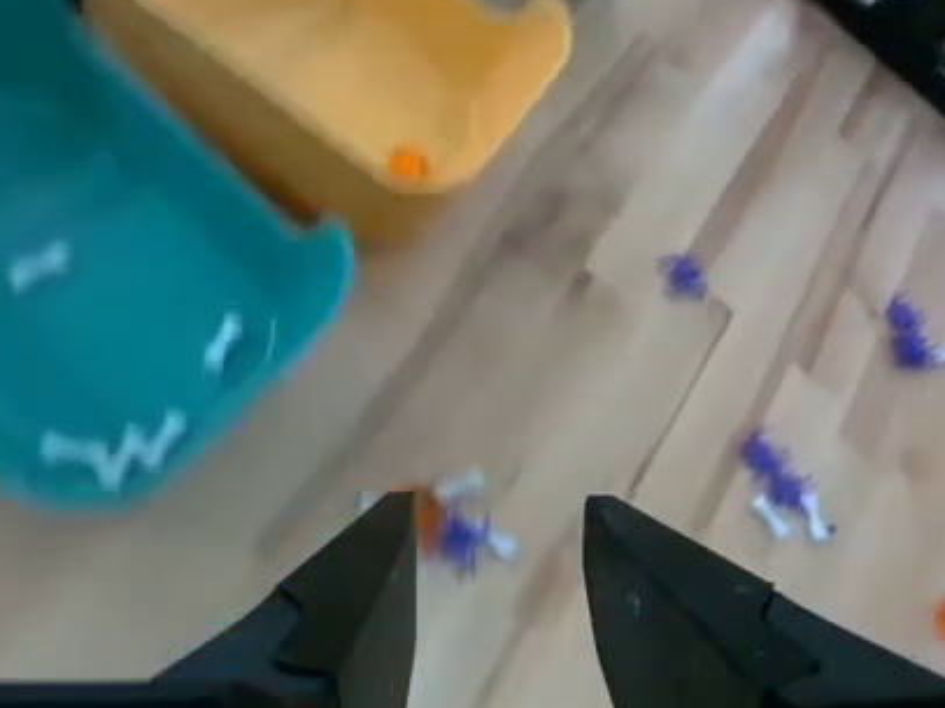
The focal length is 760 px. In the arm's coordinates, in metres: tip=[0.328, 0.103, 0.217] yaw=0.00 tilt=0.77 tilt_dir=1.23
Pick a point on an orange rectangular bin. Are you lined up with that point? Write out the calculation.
Orange rectangular bin: at (359, 82)
Where the gripper would land if lowered straight down: (293, 630)
Error right in the image ≈ 0.015 m
Error up in the image ≈ 0.273 m
Image right, in the arm's axes = (cos(yaw), sin(yaw)) = (cos(0.00), sin(0.00)) = (1.000, 0.000)
Image up, in the arm's axes = (-sin(yaw), cos(yaw)) = (0.000, 1.000)
Move = error right × image right + error up × image up = 0.015 × (1.000, 0.000) + 0.273 × (0.000, 1.000) = (0.015, 0.273) m
Goal = tip + move = (0.328, 0.103) + (0.015, 0.273) = (0.343, 0.376) m
Distance to move = √(0.015² + 0.273²) = 0.273 m
Lined up (within 0.02 m)? 0.273 ≥ 0.02, so no
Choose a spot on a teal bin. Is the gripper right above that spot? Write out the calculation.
Teal bin: at (33, 252)
Where the gripper would land if lowered straight down: (293, 630)
Error right in the image ≈ -0.120 m
Error up in the image ≈ 0.149 m
Image right, in the arm's axes = (cos(yaw), sin(yaw)) = (cos(0.00), sin(0.00)) = (1.000, 0.000)
Image up, in the arm's axes = (-sin(yaw), cos(yaw)) = (0.000, 1.000)
Move = error right × image right + error up × image up = -0.120 × (1.000, 0.000) + 0.149 × (0.000, 1.000) = (-0.120, 0.149) m
Goal = tip + move = (0.328, 0.103) + (-0.120, 0.149) = (0.208, 0.252) m
Distance to move = √((-0.120)² + 0.149²) = 0.191 m
Lined up (within 0.02 m)? 0.191 ≥ 0.02, so no
